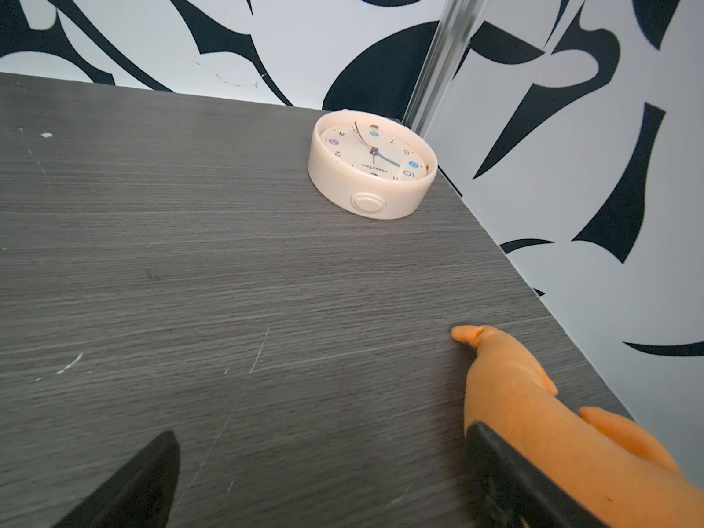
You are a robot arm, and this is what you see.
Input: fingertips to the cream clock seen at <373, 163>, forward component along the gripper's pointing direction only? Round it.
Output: 0.21 m
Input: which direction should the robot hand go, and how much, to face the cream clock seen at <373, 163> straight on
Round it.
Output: 0.03 m right and 0.04 m up
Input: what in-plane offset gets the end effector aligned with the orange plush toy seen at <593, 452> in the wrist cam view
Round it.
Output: 0.10 m right and 0.02 m down
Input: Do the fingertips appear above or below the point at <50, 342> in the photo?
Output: below
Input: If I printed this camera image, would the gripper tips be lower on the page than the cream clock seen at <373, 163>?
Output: yes
